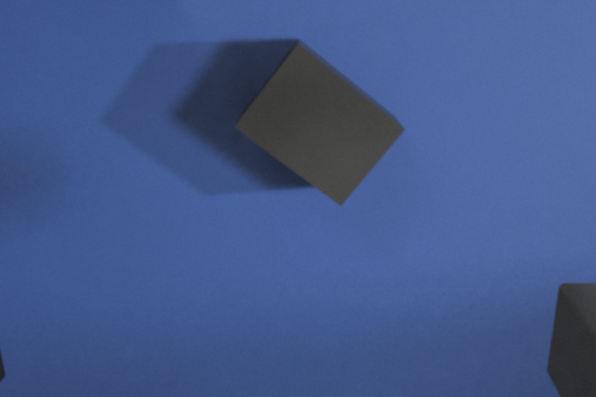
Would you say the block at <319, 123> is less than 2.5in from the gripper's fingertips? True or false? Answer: False.
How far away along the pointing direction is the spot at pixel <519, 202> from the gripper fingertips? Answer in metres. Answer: ~0.14m.
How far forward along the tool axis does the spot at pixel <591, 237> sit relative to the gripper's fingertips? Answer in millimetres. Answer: ~141mm.
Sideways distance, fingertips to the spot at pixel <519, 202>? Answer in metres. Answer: Right by 0.09m.
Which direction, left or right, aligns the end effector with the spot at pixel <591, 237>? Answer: Right.
